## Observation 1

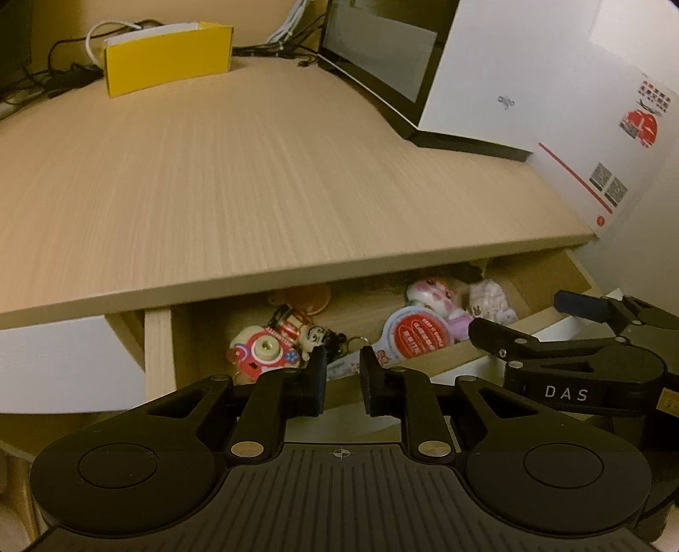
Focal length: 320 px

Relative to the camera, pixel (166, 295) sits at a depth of 13.7 cm.
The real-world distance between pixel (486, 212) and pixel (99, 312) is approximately 25.8 cm.
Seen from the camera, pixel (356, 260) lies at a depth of 16.4 cm.
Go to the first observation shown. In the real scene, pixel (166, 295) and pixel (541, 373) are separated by 17.8 cm, point to point.
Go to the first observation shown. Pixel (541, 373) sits 11.8 cm from the camera.
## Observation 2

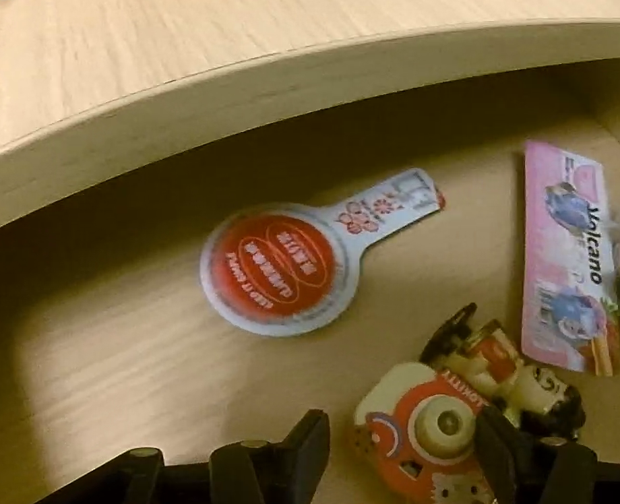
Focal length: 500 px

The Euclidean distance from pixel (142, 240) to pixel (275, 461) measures 14.9 cm.
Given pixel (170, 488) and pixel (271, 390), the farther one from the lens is pixel (271, 390).
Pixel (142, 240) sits 22.2 cm from the camera.
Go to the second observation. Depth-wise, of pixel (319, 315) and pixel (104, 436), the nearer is pixel (104, 436).
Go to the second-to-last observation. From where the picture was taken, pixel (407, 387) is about 9.0 cm away.
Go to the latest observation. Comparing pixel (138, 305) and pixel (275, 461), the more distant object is pixel (138, 305).
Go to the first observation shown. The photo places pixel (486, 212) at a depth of 21.7 cm.
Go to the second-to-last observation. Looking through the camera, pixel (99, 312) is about 12.7 cm away.
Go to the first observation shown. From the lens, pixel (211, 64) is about 33.9 cm away.
